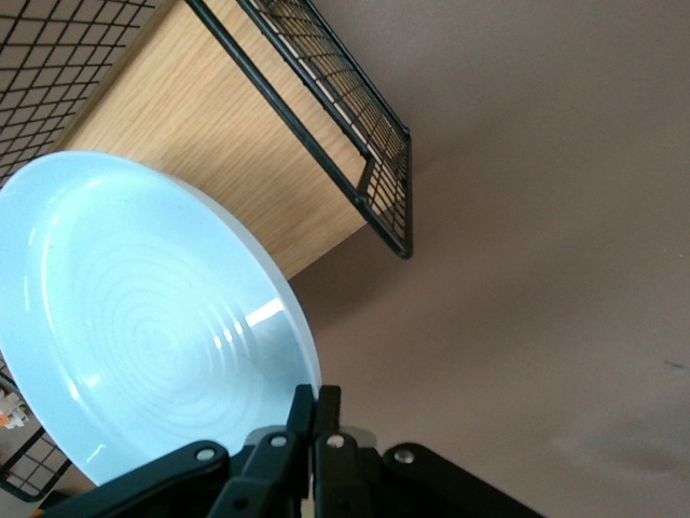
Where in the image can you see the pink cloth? no pink cloth in view
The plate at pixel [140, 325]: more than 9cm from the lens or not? yes
